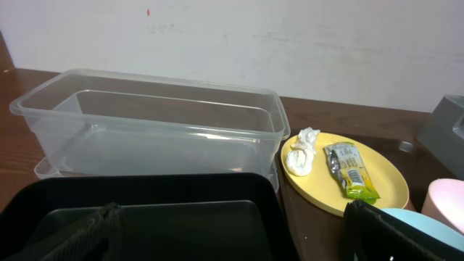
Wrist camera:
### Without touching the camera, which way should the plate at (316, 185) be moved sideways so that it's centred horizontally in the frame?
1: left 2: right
1

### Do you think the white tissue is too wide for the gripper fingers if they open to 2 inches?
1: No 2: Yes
1

